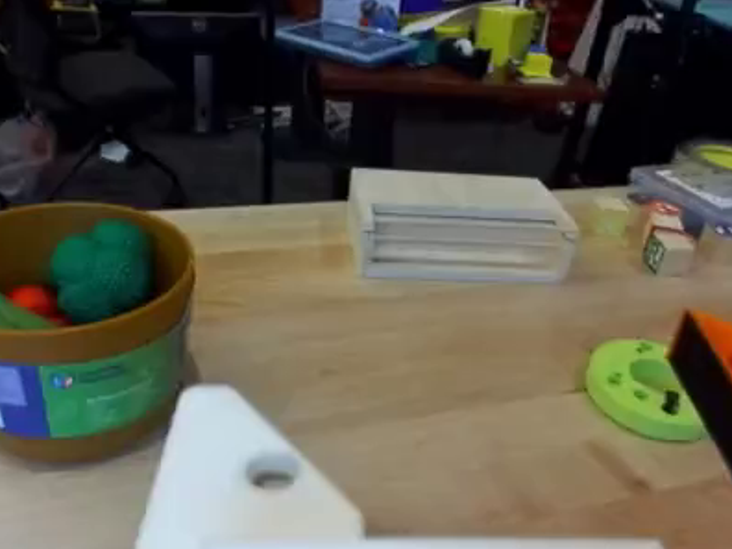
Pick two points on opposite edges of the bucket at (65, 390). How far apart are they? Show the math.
Real size ≈ 15.6 cm
Opposite edges: (52, 204), (52, 461)
Apparent size = 461 − 204 = 257 px
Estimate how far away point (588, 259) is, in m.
0.636
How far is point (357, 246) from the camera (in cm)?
57.7
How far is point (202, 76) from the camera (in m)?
3.109
